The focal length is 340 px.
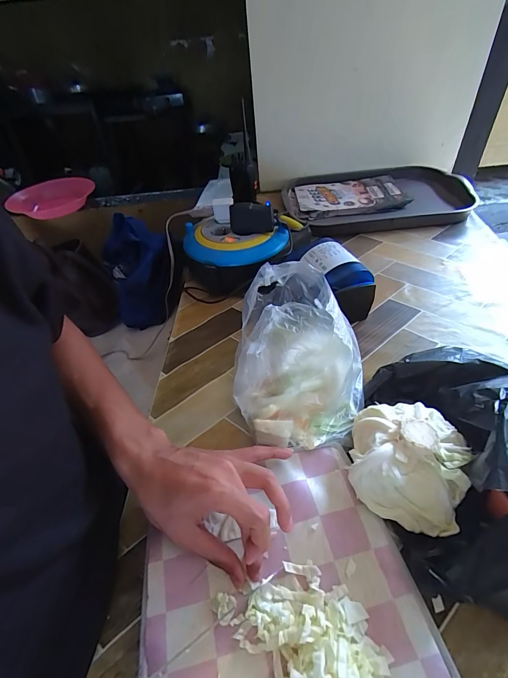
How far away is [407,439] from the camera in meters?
0.299

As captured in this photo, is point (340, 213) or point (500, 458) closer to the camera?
point (500, 458)

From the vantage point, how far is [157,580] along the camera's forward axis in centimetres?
28.7

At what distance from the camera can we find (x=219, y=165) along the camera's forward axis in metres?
2.620

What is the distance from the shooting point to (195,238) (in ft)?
1.877

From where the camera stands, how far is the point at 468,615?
26.5 cm

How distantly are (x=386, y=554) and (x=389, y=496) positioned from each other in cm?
4.8

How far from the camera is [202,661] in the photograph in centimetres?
25.4

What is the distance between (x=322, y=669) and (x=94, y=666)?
17.6cm

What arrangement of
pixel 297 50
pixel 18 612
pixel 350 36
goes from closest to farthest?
pixel 18 612
pixel 350 36
pixel 297 50

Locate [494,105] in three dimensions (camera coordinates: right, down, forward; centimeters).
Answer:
(64.0, -62.0, 87.2)

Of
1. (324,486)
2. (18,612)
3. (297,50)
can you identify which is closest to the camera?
(18,612)

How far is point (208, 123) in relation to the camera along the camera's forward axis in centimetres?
249.5

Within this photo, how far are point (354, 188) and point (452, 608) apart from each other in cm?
79.3

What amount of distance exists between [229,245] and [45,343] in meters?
0.359

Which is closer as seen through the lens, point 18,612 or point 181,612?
point 18,612

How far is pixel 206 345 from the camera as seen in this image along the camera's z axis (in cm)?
49.7

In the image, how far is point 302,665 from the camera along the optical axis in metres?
0.241

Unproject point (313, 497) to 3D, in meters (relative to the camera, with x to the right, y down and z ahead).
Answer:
(0.057, 0.152, 0.323)

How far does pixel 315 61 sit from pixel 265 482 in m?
0.609

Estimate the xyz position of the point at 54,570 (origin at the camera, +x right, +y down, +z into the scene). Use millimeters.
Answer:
(-140, 162, 240)

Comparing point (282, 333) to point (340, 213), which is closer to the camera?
point (282, 333)

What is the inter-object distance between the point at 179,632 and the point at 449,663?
20.2cm
